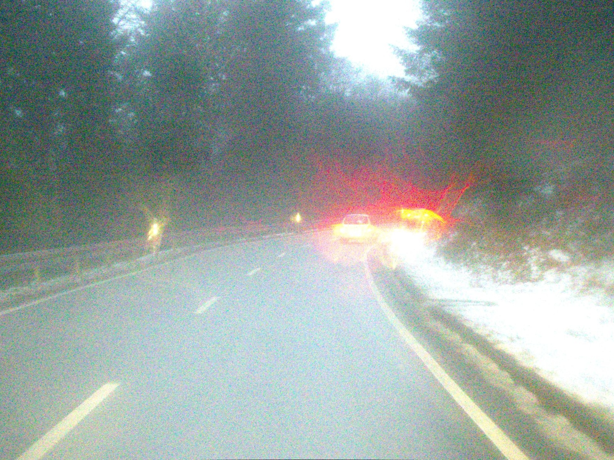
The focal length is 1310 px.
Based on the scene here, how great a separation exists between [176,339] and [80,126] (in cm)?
4006

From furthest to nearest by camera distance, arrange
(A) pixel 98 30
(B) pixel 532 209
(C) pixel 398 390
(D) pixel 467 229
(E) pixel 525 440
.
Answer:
(A) pixel 98 30
(D) pixel 467 229
(B) pixel 532 209
(C) pixel 398 390
(E) pixel 525 440

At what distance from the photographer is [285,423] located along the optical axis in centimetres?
966

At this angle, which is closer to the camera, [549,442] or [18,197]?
[549,442]

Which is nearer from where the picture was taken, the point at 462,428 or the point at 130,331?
the point at 462,428

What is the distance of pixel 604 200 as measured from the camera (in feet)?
89.1

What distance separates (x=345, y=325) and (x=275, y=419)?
347 inches

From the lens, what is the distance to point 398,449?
8.71m

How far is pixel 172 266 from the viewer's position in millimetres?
37195

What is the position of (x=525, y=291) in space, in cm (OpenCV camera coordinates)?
(413, 116, 2486)

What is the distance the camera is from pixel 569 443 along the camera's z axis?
9.09 metres

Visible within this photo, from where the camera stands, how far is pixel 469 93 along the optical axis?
175 ft

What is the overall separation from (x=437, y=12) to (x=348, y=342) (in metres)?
30.0

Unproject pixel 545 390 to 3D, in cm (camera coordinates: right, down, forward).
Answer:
(203, 136, 1122)

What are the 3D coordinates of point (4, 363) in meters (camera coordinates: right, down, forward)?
(-3.08, 1.36, 13.36)

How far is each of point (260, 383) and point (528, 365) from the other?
9.44 ft

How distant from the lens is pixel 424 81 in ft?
175

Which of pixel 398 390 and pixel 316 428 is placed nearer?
pixel 316 428

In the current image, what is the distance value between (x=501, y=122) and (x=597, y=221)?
22.4 meters

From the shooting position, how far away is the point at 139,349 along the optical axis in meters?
14.6

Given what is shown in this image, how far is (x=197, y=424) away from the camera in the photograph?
9651mm

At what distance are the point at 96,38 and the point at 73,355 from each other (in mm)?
46749

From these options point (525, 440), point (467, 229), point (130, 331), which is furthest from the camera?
point (467, 229)
